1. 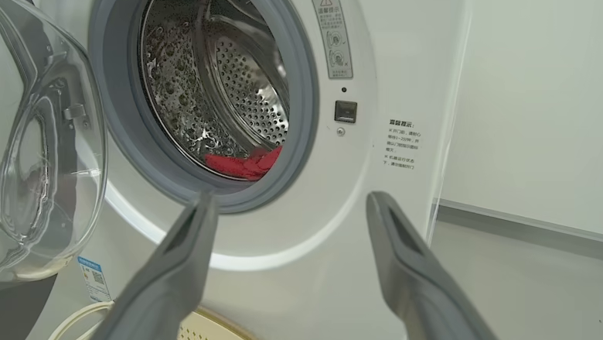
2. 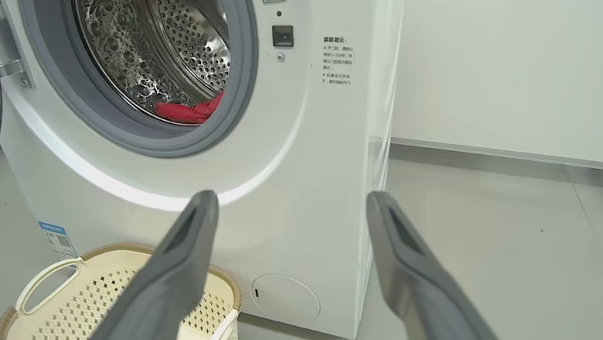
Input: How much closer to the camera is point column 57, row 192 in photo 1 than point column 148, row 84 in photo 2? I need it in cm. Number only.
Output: 24.9
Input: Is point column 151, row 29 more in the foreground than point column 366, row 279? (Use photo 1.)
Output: no
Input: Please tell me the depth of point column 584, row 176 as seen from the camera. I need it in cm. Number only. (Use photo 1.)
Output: 80.7
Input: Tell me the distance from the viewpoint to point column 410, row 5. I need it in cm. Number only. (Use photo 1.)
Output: 30.9
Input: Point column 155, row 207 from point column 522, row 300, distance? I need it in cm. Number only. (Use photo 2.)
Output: 61.0
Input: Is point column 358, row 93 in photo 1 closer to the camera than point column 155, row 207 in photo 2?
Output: yes
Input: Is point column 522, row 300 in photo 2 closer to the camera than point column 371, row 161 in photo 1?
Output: no
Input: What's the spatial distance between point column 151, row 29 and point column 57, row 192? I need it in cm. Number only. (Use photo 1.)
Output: 27.8
